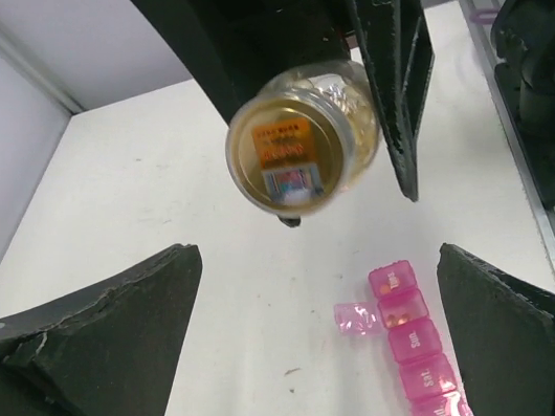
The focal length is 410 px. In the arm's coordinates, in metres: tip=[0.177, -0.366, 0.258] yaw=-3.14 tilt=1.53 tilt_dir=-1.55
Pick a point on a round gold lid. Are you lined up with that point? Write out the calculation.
Round gold lid: at (288, 148)
Spot straight below the gripper: (411, 389)
Offset right in the picture ≈ 0.006 m (measured in the arm's xy plane; from this camera angle, the point appears left of the landing spot)
Offset up in the picture ≈ 0.014 m
Picture right, in the arm's axes = (cos(yaw), sin(yaw)) = (cos(-3.14), sin(-3.14)) = (-1.000, -0.002)
Picture up, in the arm's axes = (-sin(yaw), cos(yaw)) = (0.002, -1.000)
Move = offset right × picture right + offset up × picture up = 0.006 × (-1.000, -0.002) + 0.014 × (0.002, -1.000) = (-0.006, -0.014) m
Goal = tip + move = (0.177, -0.366) + (-0.006, -0.014) = (0.171, -0.380) m
Length of the move = √((-0.006)² + (-0.014)²) = 0.015 m
Lined up (within 0.02 m)? 0.015 < 0.02, so yes
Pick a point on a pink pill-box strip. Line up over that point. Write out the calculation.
Pink pill-box strip: at (442, 415)
Spot straight below the gripper: (411, 389)
Offset right in the picture ≈ 0.020 m
Offset up in the picture ≈ -0.019 m
Picture right, in the arm's axes = (cos(yaw), sin(yaw)) = (cos(-3.14), sin(-3.14)) = (-1.000, -0.002)
Picture up, in the arm's axes = (-sin(yaw), cos(yaw)) = (0.002, -1.000)
Move = offset right × picture right + offset up × picture up = 0.020 × (-1.000, -0.002) + (-0.019) × (0.002, -1.000) = (-0.020, 0.019) m
Goal = tip + move = (0.177, -0.366) + (-0.020, 0.019) = (0.157, -0.347) m
Length of the move = √((-0.020)² + 0.019²) = 0.028 m
Lined up before moving (within 0.02 m)? 0.028 ≥ 0.02, so no
